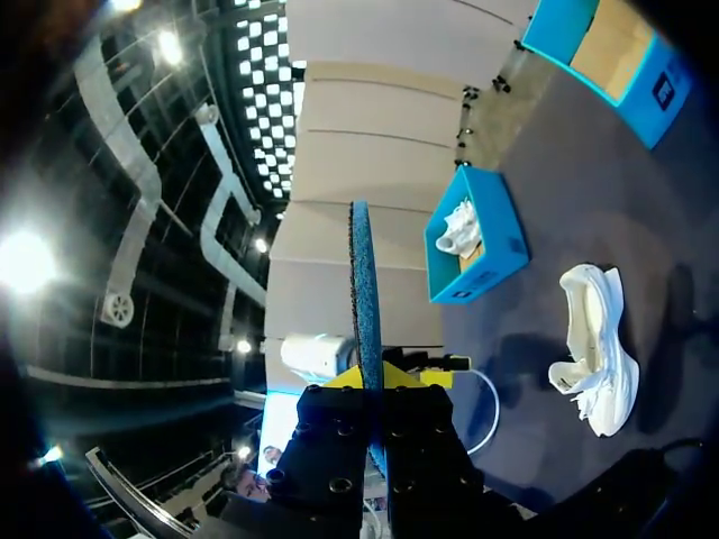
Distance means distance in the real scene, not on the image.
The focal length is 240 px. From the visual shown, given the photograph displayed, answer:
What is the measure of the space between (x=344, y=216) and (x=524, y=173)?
195.1 cm

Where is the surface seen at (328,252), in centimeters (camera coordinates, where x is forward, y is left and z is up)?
(201.7, 40.8, 20.8)

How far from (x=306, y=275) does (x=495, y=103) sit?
7.887 feet

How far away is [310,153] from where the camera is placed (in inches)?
86.56

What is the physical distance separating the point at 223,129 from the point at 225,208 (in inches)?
82.10

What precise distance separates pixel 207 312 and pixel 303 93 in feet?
16.57

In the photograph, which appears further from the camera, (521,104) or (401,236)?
(401,236)

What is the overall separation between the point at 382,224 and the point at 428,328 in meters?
1.09

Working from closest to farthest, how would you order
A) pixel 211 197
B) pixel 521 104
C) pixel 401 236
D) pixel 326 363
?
1. pixel 326 363
2. pixel 521 104
3. pixel 401 236
4. pixel 211 197

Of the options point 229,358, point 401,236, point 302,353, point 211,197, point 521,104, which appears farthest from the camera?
point 229,358

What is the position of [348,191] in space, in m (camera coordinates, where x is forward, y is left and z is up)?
(2.337, 0.279, 0.878)

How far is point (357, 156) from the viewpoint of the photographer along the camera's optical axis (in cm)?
225.8

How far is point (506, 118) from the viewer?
4.887 feet

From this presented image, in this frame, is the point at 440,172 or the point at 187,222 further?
the point at 187,222

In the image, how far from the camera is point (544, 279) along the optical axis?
440mm

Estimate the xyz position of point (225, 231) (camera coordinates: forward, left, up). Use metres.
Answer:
(5.056, 3.810, 1.121)

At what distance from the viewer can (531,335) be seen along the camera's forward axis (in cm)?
46.2

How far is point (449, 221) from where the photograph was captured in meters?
0.74

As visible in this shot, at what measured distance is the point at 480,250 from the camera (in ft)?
2.39

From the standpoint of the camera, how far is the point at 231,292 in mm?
5376

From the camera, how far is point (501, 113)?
153.4 cm

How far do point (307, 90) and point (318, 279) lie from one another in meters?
2.02

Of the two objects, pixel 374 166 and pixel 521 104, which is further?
pixel 374 166
